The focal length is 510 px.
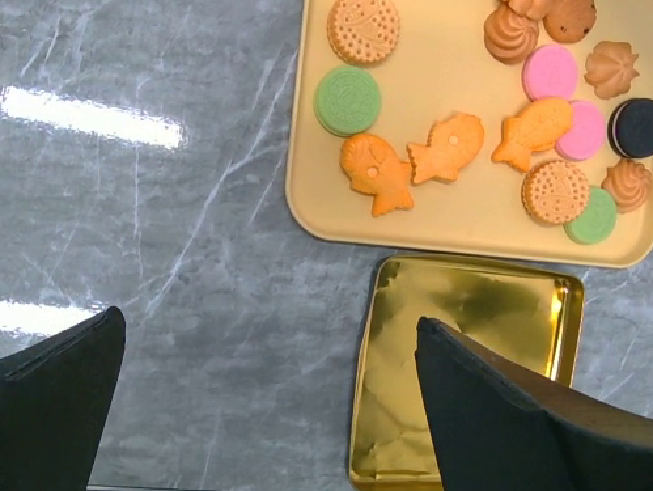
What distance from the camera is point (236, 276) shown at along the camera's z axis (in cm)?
33.7

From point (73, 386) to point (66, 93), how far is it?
0.805 feet

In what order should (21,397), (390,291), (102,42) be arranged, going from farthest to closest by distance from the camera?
1. (390,291)
2. (102,42)
3. (21,397)

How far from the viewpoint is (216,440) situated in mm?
341

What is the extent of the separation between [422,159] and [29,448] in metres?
0.31

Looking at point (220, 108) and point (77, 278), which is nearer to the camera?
point (77, 278)

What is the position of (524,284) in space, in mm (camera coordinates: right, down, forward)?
(151, 30, 402)

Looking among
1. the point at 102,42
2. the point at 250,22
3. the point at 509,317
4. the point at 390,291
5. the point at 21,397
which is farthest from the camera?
the point at 509,317

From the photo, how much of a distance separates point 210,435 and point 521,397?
11.59 inches

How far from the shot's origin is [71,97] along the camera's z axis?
0.30 metres

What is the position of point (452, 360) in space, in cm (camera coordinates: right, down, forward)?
(2.9, 2.7, 11.9)

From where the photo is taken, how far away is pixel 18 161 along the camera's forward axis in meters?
0.29

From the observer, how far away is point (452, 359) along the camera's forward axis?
11.9 centimetres

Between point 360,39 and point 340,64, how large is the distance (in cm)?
2.0

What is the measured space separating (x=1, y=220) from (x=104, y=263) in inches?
2.50

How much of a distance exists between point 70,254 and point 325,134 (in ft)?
0.59

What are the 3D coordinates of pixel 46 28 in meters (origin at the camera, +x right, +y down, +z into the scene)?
(-0.165, -0.128, 0.292)

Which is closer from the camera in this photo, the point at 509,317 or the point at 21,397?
the point at 21,397

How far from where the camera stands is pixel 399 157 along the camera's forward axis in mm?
364

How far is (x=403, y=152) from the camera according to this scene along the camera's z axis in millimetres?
364

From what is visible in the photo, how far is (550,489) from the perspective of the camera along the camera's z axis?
0.244 ft

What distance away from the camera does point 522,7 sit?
0.37 metres

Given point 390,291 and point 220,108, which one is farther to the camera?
point 390,291
